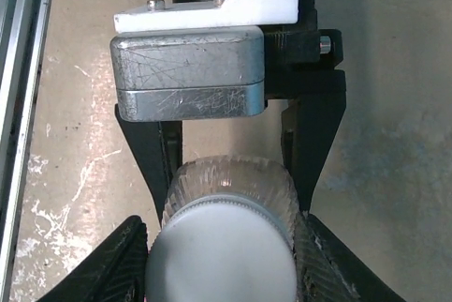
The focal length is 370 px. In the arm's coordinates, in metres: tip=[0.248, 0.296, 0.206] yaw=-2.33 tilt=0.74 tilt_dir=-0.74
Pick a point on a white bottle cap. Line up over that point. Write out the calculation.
White bottle cap: at (220, 263)
Spot straight below the gripper: (221, 234)
Offset right in the image ≈ 0.000 m
Offset up in the image ≈ -0.007 m
Image right, in the arm's axes = (cos(yaw), sin(yaw)) = (cos(-2.33), sin(-2.33)) = (-0.688, -0.725)
Image up, in the arm's axes = (-sin(yaw), cos(yaw)) = (0.725, -0.688)
Move = offset right · image right + offset up · image up = 0.000 · (-0.688, -0.725) + (-0.007) · (0.725, -0.688) = (-0.005, 0.005) m
New position = tip + move = (0.248, 0.296) + (-0.005, 0.005) = (0.243, 0.301) m
Distance to move = √((-0.005)² + 0.005²) = 0.007 m
Lined up before the move (within 0.02 m)? 0.007 < 0.02, so yes
